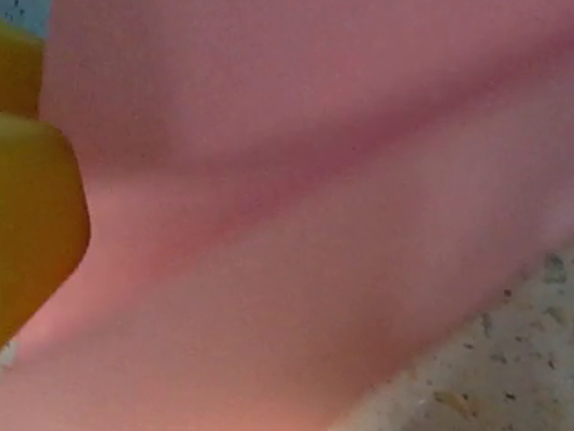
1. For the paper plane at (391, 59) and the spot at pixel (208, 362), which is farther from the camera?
The spot at pixel (208, 362) sits farther back.
